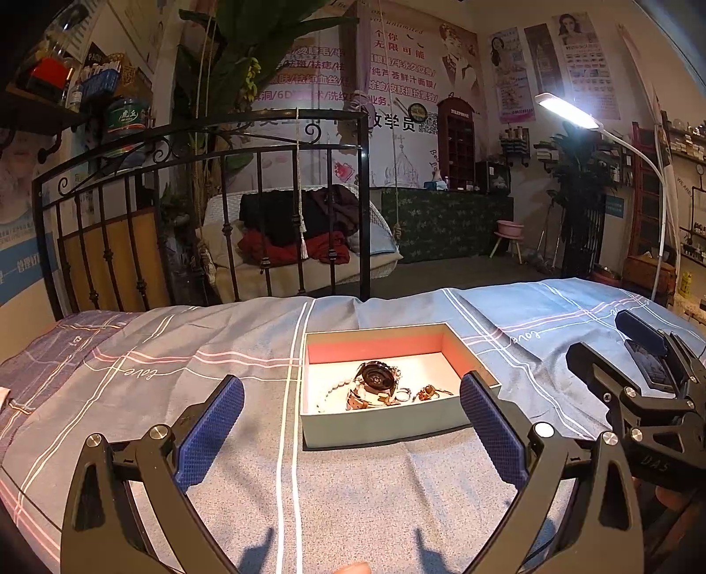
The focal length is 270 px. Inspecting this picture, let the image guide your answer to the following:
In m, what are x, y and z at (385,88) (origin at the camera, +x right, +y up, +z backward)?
(0.354, 2.260, -2.272)

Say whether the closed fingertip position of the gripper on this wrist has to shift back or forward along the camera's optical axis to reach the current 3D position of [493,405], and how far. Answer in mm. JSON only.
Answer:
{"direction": "back", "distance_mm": 51}

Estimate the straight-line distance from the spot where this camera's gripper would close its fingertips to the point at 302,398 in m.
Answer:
0.128

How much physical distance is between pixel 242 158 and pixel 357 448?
2495mm

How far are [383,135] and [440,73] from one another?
1.324m

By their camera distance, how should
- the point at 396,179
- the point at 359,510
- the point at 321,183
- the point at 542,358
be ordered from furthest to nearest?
the point at 396,179
the point at 321,183
the point at 542,358
the point at 359,510

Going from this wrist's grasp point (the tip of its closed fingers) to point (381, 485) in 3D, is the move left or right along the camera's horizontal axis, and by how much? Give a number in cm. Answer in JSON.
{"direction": "right", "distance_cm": 2.4}

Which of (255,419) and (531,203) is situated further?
(531,203)

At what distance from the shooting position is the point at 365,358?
0.368 meters

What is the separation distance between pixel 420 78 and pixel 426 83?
0.292 ft

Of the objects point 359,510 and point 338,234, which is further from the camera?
point 338,234

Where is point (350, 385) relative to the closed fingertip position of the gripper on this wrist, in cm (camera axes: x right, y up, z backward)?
(-0.3, -7.3, -19.0)

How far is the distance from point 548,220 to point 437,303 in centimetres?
283.5

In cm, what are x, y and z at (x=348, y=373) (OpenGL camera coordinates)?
(-0.5, -9.8, -34.1)

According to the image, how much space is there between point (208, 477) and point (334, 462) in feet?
0.380

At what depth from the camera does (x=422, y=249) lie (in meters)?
2.557

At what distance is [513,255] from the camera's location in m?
2.741

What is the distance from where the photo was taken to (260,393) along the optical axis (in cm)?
29.5

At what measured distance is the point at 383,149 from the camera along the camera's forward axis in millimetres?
2518

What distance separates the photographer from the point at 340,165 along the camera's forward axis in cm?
243.7

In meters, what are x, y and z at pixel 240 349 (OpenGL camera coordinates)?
(-0.160, -0.073, -0.362)

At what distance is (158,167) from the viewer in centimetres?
59.7

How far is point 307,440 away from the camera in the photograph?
0.733 ft

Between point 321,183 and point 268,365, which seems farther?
point 321,183

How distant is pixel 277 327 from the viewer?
41.9 cm

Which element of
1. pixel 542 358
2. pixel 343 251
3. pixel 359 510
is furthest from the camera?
pixel 343 251

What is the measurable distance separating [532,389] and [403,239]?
2307mm
